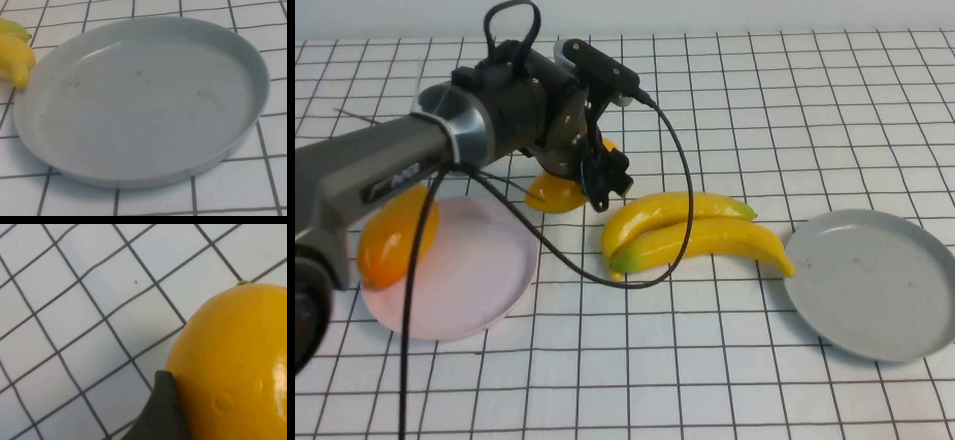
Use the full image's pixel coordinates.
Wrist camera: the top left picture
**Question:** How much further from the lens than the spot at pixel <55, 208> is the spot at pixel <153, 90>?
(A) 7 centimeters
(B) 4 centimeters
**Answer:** (A) 7 centimeters

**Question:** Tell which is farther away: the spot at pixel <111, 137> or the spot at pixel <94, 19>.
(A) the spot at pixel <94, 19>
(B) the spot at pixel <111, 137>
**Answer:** (A) the spot at pixel <94, 19>

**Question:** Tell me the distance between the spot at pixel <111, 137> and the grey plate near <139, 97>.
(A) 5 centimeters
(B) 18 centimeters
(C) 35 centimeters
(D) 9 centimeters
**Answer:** (A) 5 centimeters

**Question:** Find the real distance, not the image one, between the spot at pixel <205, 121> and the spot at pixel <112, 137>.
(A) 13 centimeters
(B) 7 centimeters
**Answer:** (B) 7 centimeters

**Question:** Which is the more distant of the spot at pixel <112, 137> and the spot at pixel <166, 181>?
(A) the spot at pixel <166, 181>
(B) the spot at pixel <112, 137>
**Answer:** (B) the spot at pixel <112, 137>

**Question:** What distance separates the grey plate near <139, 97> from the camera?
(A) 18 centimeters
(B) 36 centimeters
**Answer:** (B) 36 centimeters

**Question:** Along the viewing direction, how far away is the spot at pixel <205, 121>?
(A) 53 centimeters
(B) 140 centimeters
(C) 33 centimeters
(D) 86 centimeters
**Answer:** (C) 33 centimeters

